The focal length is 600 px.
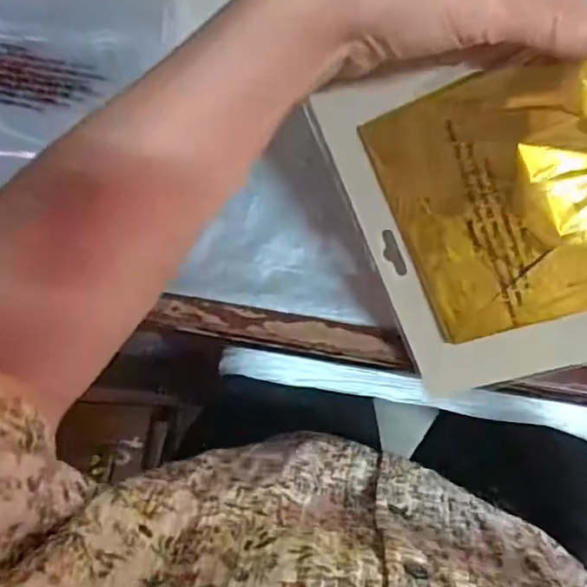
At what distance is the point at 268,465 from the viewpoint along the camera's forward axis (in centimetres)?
35.2

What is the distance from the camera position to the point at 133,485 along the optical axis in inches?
11.29

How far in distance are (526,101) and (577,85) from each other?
23mm

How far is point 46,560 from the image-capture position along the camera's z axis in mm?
217

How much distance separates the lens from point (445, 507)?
0.371 metres

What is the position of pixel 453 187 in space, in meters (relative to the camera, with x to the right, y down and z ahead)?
(0.084, -0.053, 0.307)

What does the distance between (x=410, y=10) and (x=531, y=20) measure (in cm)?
5.1

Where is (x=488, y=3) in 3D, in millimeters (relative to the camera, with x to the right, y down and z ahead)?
(78, -112, 241)

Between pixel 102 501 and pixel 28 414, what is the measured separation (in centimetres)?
4.9

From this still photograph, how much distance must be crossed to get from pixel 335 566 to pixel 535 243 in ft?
0.616

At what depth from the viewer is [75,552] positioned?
0.750 ft

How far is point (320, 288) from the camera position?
0.426 meters

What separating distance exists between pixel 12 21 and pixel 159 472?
13.82 inches

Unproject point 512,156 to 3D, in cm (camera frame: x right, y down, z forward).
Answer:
(10.9, -6.5, 29.1)

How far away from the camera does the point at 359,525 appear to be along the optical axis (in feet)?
1.042

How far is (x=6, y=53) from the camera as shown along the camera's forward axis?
0.466m

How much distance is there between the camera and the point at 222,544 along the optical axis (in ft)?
0.833
